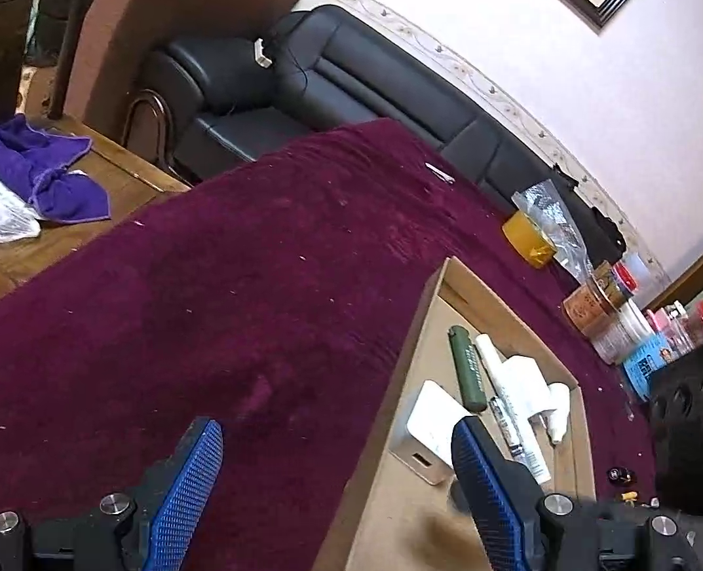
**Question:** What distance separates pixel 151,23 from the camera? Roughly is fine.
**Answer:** Looks like 90 cm.

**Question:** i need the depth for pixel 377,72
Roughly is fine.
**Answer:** The depth is 140 cm.

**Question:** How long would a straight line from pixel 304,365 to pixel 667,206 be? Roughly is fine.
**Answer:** Approximately 208 cm.

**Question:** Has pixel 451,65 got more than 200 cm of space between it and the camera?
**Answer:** Nope

